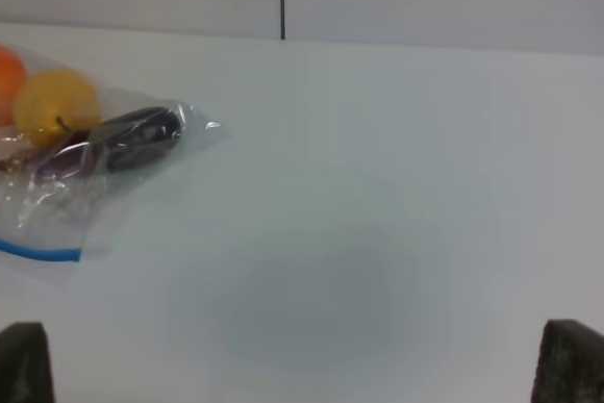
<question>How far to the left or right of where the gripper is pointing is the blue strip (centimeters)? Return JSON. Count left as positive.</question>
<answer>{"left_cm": 16.1}</answer>
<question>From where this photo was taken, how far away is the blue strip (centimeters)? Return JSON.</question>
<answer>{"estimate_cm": 47.8}</answer>
